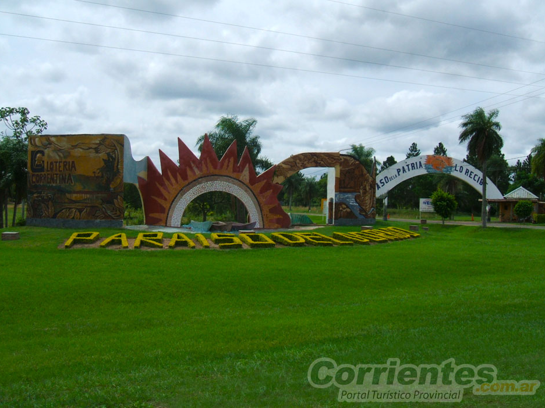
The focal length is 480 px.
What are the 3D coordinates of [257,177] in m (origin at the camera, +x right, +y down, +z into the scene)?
(-0.96, -1.64, 29.47)

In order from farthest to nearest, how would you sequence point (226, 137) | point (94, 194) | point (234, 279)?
1. point (226, 137)
2. point (94, 194)
3. point (234, 279)

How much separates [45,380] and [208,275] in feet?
27.3

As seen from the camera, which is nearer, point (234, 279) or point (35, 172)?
point (234, 279)

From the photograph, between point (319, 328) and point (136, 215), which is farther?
point (136, 215)

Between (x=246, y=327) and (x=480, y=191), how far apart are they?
125 feet

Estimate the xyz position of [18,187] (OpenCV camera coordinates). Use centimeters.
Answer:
(-1689, -110, 3166)

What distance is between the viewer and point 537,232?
35376 mm

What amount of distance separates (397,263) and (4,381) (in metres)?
14.7

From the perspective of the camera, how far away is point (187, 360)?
25.3 ft

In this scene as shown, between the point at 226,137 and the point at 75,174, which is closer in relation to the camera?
the point at 75,174

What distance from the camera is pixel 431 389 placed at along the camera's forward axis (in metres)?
5.96

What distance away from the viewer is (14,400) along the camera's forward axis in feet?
19.9

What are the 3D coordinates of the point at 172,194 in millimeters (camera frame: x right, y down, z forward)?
(-5955, -568, 28234)

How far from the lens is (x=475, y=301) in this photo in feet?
40.1

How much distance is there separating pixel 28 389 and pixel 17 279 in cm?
804

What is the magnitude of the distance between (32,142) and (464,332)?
24.7 meters

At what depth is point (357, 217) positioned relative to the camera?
1340 inches

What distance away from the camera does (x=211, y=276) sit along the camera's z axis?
588 inches

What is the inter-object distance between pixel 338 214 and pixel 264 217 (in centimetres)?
660

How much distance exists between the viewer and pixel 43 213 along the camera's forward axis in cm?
2555

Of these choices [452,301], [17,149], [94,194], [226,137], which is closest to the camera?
[452,301]

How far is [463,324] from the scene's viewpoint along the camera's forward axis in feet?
32.6
